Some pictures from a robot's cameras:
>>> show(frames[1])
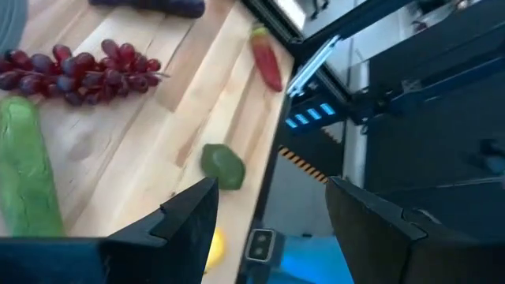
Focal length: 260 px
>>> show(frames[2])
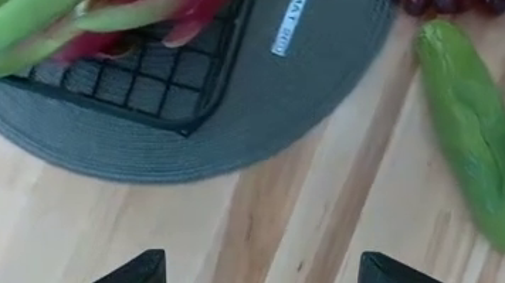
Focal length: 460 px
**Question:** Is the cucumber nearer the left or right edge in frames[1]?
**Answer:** Left

